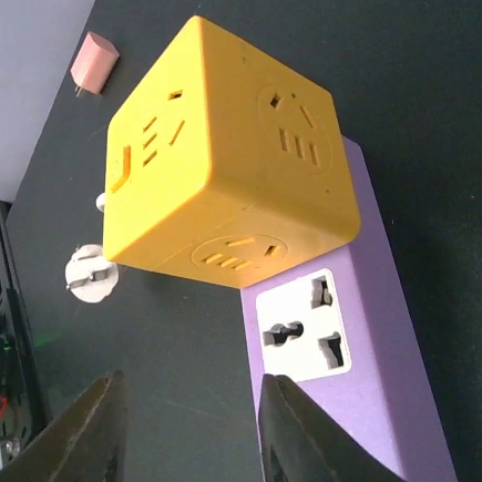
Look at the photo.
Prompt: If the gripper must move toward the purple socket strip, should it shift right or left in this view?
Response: Right

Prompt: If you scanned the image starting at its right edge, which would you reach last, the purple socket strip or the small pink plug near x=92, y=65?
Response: The small pink plug

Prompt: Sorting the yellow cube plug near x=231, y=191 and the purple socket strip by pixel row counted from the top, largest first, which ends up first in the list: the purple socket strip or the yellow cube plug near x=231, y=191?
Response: The purple socket strip

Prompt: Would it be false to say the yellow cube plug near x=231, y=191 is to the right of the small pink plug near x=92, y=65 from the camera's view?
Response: No

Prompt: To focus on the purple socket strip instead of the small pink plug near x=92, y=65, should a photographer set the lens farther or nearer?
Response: Nearer

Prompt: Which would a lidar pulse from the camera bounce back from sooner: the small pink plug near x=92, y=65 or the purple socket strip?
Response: The purple socket strip

